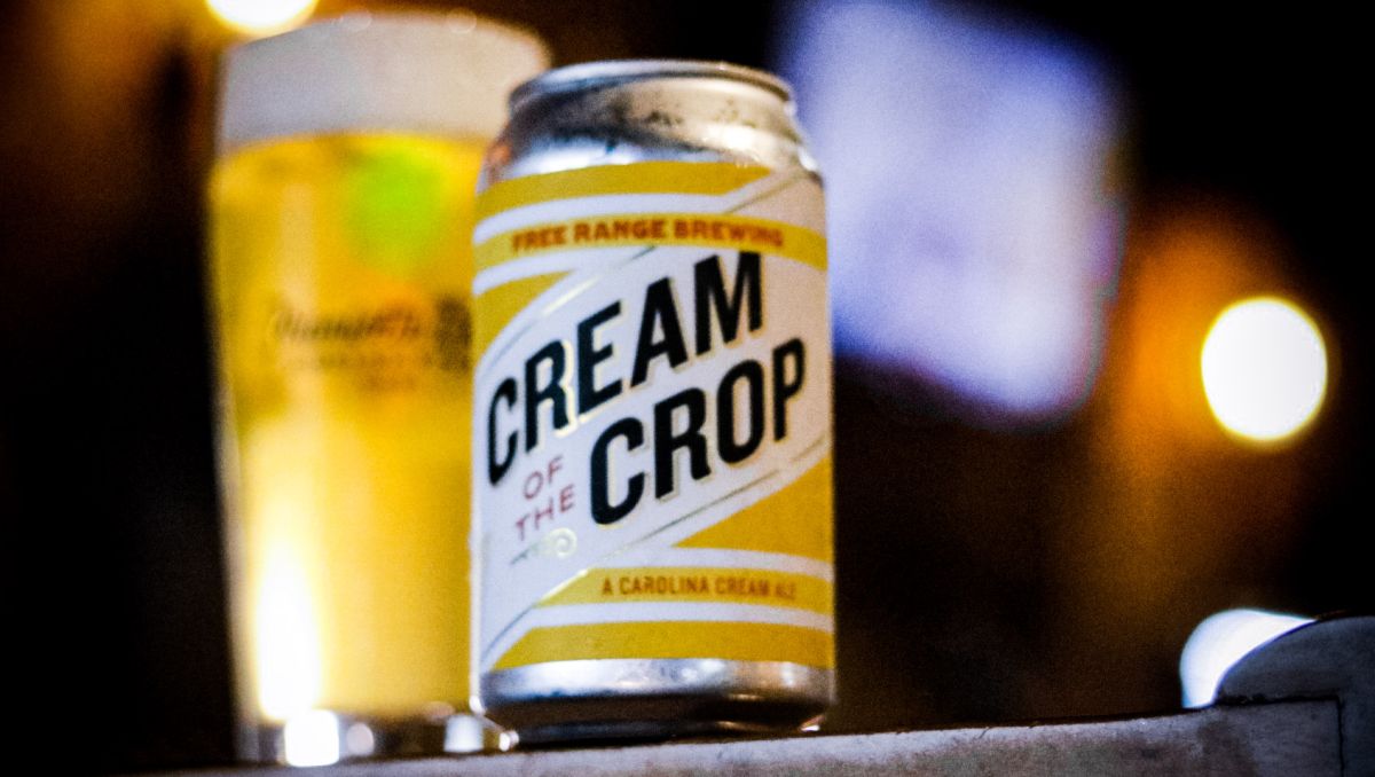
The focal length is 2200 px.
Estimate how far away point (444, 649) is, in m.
0.486
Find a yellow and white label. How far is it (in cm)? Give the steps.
Pixel: (654, 418)
Edge pixels: (651, 163), (654, 658)
Size in the image = √((654 − 651)² + (658 − 163)²) = 495 px
Actual size ≈ 9.2 cm
Distance = focal length × actual size ÷ size in the image = 2200 × 9.2 ÷ 495 = 40.9 cm
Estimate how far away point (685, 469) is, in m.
0.405
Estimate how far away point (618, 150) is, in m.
0.414
